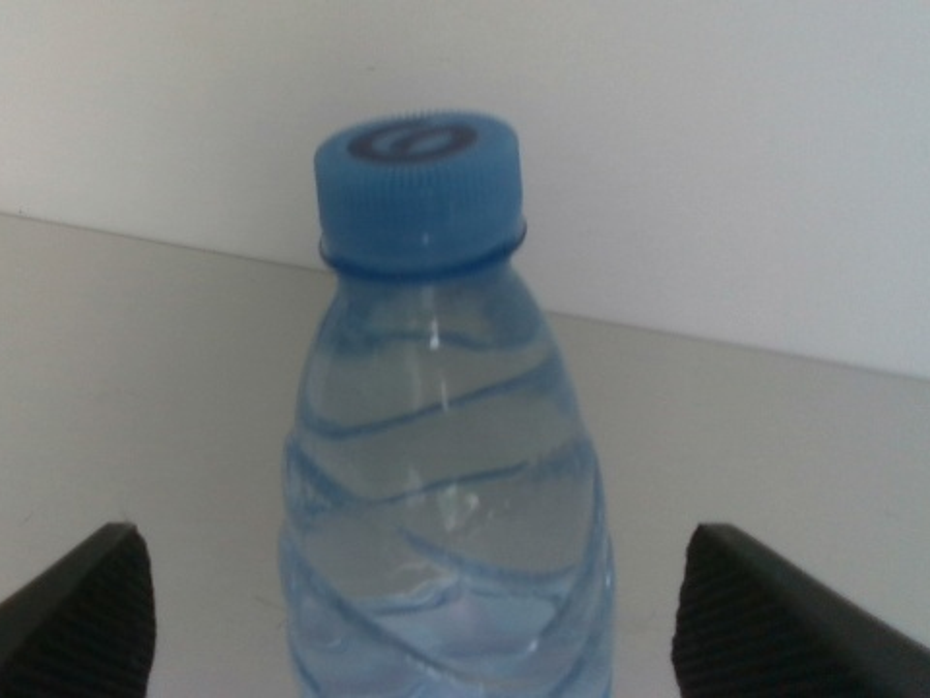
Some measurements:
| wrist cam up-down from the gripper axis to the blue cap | Up: 0.6 cm |
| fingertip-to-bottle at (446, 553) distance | 17.3 cm |
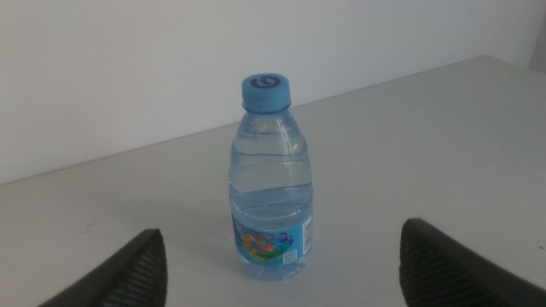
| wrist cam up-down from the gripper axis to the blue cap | Up: 2.5 cm |
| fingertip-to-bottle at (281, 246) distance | 17.2 cm |
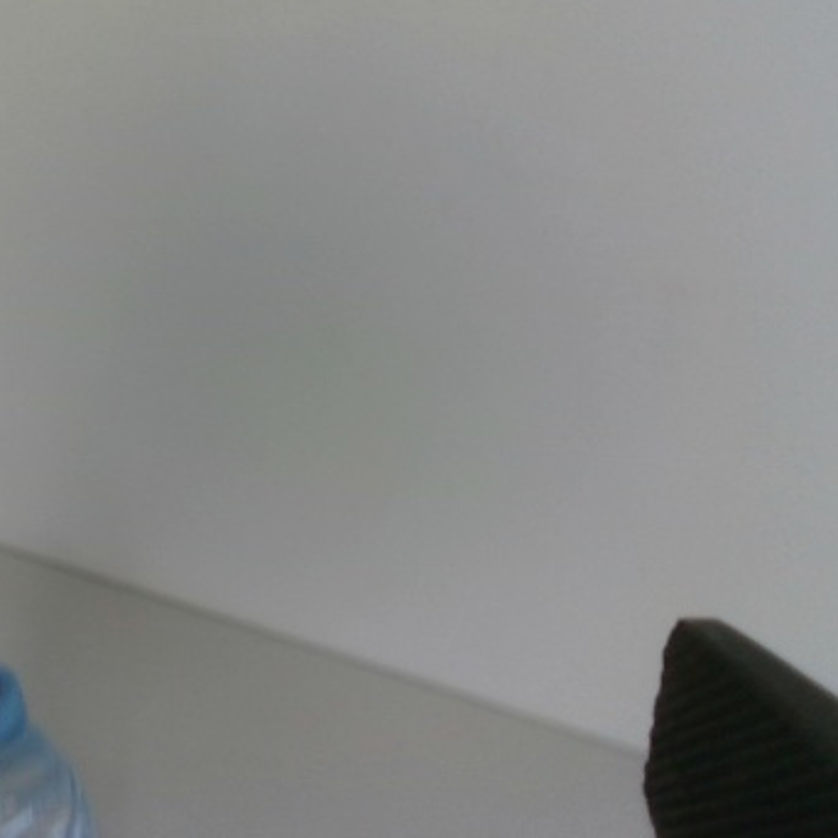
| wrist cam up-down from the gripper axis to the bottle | Down: 19.8 cm |
